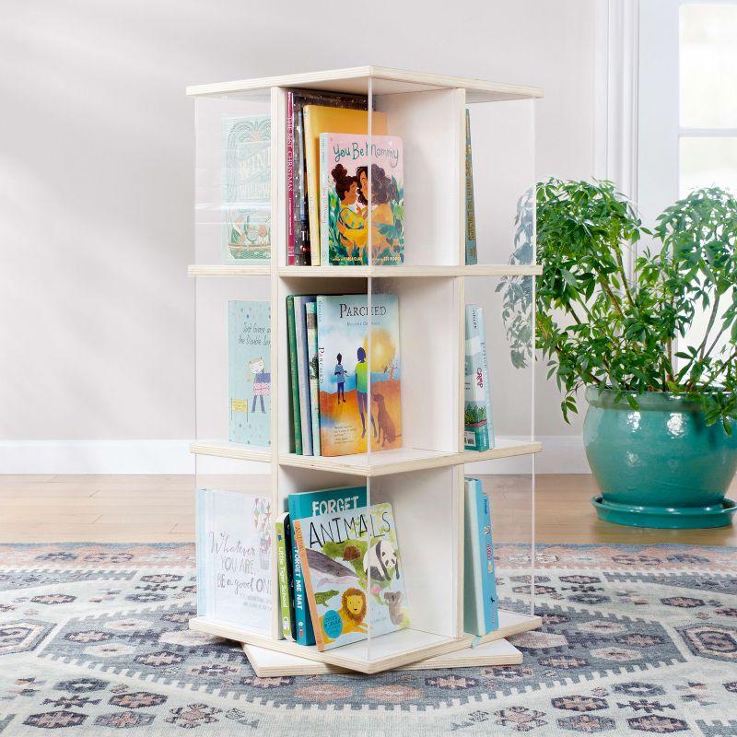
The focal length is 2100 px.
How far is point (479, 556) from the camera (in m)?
2.820
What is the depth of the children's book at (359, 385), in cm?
272.4
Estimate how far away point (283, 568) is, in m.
2.766
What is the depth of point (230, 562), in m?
2.850
